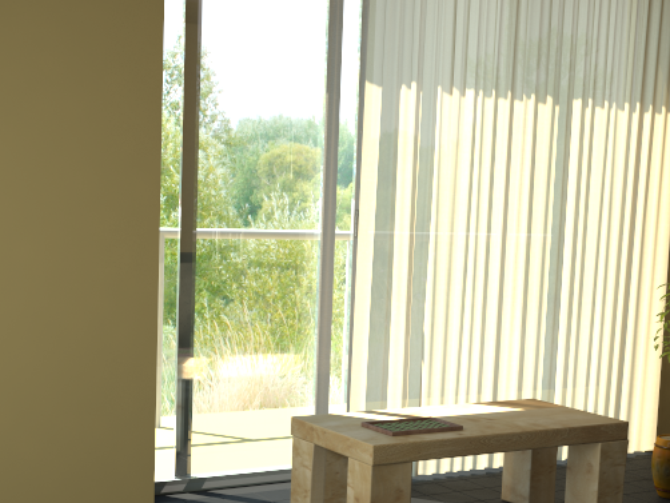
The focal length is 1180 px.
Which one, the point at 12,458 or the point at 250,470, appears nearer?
the point at 12,458

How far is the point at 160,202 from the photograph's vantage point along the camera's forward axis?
4.47m

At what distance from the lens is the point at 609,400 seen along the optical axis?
548 cm

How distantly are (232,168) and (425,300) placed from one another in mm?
972

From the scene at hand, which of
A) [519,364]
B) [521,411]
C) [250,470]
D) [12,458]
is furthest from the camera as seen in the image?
[519,364]

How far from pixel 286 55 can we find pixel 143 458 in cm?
167

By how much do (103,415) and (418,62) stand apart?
1878mm

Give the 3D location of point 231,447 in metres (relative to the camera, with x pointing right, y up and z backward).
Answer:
(-0.41, -0.79, -4.69)

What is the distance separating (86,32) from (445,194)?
162 centimetres

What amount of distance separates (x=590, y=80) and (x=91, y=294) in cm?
247

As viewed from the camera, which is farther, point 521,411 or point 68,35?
point 521,411

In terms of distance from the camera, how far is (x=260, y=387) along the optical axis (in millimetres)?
4752

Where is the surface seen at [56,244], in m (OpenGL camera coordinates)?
(-0.97, 0.02, -4.09)

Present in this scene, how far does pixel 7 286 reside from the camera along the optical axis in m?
4.01

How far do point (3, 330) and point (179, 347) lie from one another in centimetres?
77

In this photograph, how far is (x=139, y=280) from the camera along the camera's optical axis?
4.26 metres

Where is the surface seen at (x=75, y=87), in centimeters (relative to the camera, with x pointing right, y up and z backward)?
(-90, 56, -410)

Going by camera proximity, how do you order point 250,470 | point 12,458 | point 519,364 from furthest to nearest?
1. point 519,364
2. point 250,470
3. point 12,458

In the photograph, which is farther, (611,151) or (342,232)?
(611,151)

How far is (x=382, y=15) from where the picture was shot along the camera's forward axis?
4.70 metres

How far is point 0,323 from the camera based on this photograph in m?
4.00

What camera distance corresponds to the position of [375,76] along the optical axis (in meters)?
4.70

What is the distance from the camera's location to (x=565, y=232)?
17.4 ft
